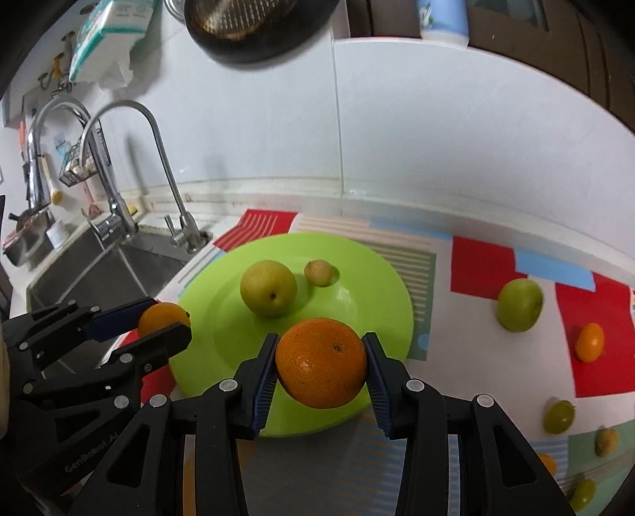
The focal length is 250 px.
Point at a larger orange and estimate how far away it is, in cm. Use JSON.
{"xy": [320, 355], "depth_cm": 9.4}
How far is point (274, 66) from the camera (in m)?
0.22
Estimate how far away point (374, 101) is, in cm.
22.1
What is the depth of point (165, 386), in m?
0.17
